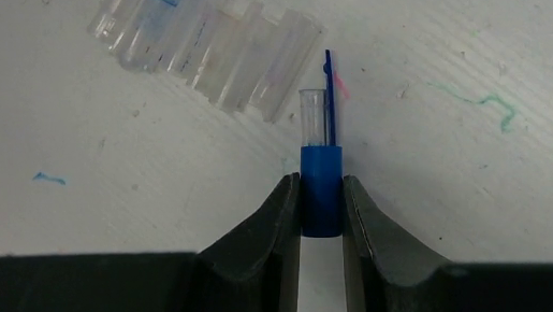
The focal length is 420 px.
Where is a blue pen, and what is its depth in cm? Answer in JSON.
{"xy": [320, 154], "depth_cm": 14.1}
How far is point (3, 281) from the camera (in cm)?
3.2
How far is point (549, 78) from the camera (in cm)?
15.5
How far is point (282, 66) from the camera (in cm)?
17.0
